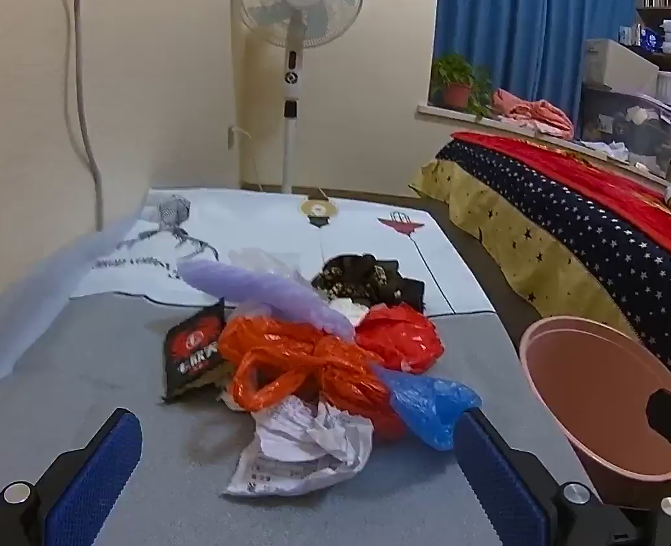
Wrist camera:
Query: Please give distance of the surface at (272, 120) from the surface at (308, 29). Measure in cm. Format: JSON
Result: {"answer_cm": 46.2}
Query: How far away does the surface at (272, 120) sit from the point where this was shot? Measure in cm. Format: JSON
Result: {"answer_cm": 154.2}
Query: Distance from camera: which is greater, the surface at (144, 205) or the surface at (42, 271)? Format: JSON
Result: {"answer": "surface at (144, 205)"}
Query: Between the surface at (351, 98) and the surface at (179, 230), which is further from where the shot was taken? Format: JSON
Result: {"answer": "surface at (351, 98)"}
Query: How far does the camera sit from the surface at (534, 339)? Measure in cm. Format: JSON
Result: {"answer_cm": 40.4}
